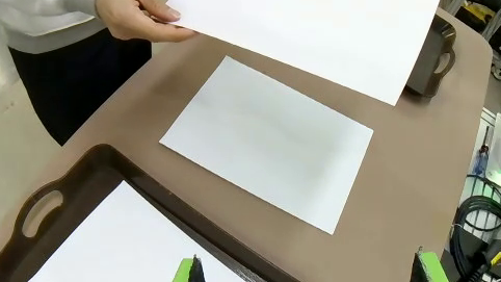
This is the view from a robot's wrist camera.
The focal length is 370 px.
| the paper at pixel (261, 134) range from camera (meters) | 0.599 |
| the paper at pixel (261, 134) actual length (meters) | 0.298 |
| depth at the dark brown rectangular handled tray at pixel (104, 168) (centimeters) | 50.0 |
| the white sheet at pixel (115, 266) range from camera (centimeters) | 44.4 |
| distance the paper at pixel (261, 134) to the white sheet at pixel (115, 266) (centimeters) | 30.2 |
